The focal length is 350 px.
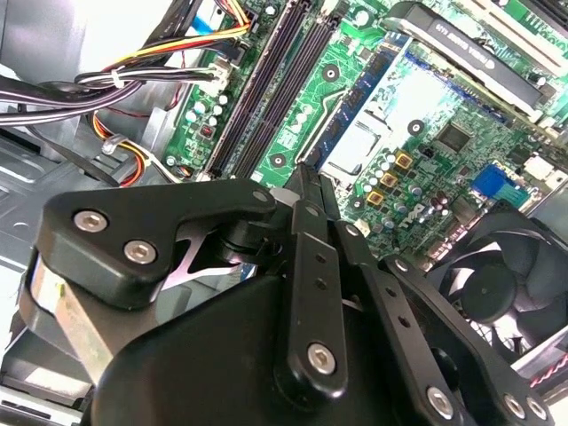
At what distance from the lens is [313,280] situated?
0.09m

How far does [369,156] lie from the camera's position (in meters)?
0.27

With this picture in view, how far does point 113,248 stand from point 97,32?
250mm

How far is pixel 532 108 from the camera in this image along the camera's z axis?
18.2cm

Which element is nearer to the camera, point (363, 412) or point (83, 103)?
point (363, 412)

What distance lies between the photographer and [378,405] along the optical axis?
2.74 inches

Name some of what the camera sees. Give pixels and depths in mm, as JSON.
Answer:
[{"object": "round black fan", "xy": [497, 275], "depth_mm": 206}]

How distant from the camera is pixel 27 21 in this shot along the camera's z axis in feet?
0.83

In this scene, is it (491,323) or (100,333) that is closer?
(100,333)

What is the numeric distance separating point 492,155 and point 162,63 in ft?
0.80

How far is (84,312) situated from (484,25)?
266mm

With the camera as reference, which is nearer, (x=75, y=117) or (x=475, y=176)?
(x=75, y=117)

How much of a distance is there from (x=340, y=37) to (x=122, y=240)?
212 mm

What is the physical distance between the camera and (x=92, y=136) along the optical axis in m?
0.25

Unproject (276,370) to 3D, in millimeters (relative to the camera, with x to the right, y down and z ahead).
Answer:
(-1, 30, 65)

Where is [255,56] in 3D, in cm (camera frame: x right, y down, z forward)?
(-1.9, -10.5, 23.9)

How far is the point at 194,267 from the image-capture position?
0.347ft

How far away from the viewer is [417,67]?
0.786ft
